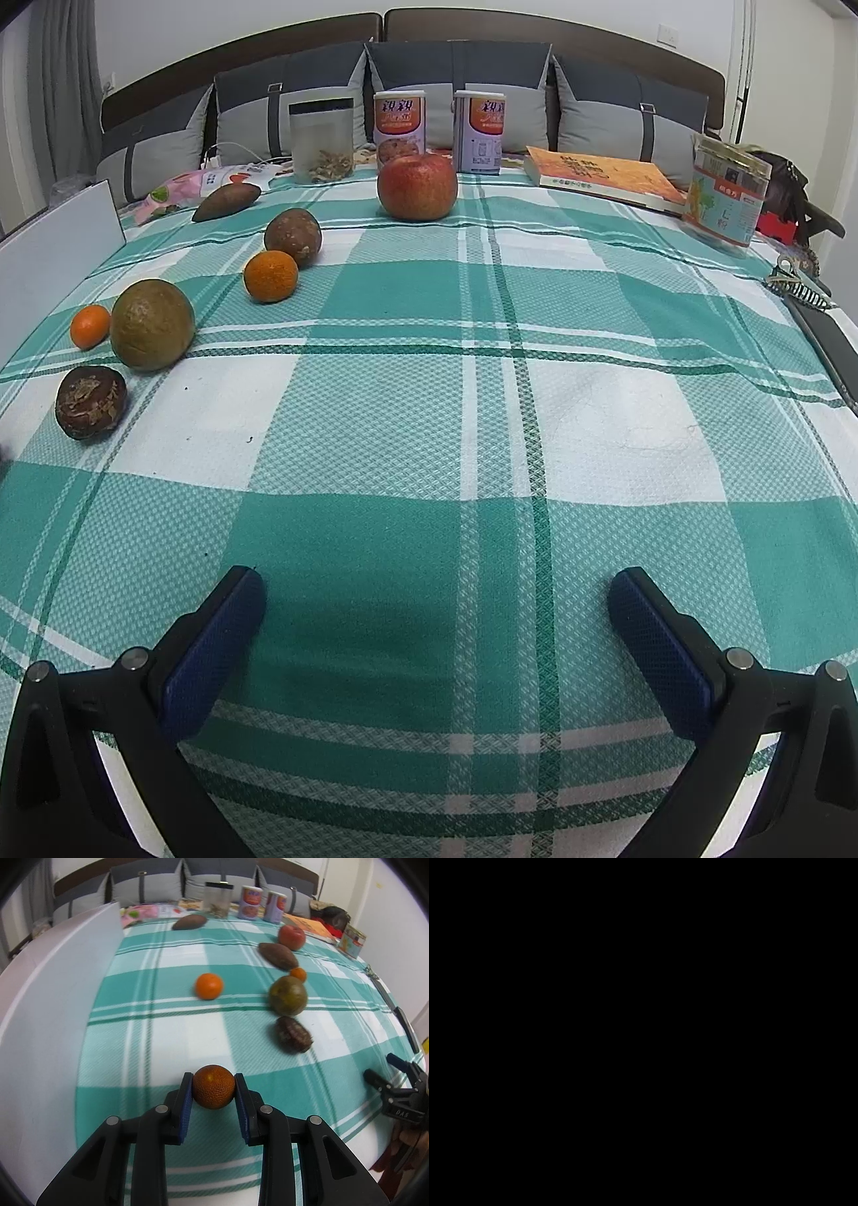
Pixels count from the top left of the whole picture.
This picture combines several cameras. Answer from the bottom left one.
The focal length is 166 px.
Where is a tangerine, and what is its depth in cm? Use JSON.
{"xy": [209, 986], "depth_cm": 18.0}
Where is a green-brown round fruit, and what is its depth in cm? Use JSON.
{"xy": [287, 996], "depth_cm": 16.3}
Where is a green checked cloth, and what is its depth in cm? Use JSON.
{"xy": [166, 1045], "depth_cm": 15.5}
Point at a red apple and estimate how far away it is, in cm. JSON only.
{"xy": [291, 937], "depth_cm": 28.5}
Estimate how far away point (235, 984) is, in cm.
21.5
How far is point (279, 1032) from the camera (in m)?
0.153
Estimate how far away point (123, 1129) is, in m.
0.062
